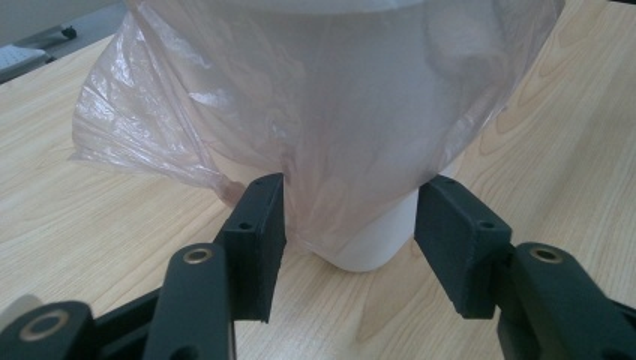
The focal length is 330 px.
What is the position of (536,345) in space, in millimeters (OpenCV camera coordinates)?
(42, 32, 62)

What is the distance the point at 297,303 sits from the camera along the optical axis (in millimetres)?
178

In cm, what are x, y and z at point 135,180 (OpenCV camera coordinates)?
(-14.0, 0.1, 24.9)

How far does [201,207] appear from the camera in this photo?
0.744ft

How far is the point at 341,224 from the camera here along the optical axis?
0.141 metres

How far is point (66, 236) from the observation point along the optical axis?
22.2 cm

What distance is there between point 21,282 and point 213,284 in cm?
22.2

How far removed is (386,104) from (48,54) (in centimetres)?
215.7

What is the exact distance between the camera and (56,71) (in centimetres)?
37.8

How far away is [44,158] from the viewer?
0.278 metres

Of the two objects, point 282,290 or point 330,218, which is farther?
point 282,290

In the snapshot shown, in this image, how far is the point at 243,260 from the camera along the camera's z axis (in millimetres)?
74

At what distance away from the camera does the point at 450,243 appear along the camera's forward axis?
0.084 meters

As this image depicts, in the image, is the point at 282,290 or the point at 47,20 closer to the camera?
the point at 282,290

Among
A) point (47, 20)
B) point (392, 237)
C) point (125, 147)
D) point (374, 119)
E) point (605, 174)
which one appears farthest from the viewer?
point (47, 20)

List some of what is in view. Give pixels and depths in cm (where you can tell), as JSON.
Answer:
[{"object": "white bin", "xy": [368, 248], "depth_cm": 16.7}, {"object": "plastic bag", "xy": [314, 113]}]

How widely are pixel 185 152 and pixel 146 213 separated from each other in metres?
0.112

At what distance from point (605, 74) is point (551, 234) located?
0.617 ft
